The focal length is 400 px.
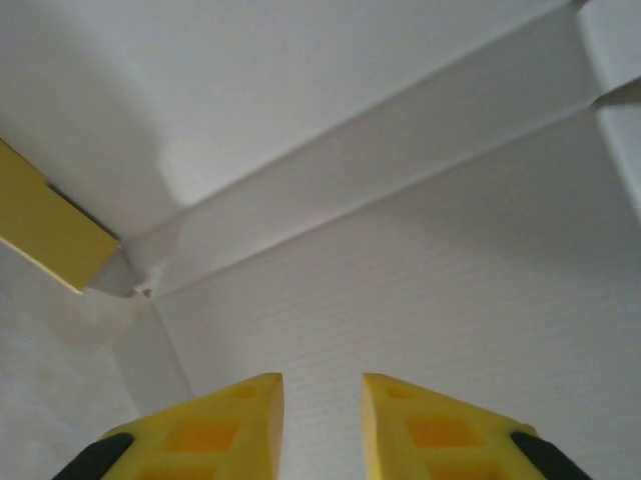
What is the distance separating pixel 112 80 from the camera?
170mm

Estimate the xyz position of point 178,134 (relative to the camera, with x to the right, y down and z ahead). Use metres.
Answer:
(-0.060, -0.046, 0.165)

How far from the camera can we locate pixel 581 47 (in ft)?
0.367

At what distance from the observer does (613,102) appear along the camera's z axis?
11.2cm

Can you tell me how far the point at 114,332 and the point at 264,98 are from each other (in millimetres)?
145

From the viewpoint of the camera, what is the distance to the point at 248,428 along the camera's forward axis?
66 millimetres

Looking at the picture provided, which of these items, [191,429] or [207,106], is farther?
[207,106]

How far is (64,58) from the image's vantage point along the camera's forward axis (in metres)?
0.177

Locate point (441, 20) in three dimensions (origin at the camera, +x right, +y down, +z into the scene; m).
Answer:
(0.038, -0.070, 0.122)

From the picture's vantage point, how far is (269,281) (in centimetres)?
16.5

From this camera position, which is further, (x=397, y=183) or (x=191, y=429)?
(x=397, y=183)

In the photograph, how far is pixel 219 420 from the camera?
0.232ft

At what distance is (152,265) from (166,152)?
54 mm

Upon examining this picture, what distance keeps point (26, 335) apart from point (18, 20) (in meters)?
0.170

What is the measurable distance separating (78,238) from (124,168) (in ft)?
0.132

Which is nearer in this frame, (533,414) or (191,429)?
(191,429)

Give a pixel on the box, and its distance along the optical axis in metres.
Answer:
(431, 271), 0.141 metres

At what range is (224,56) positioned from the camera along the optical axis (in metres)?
0.150
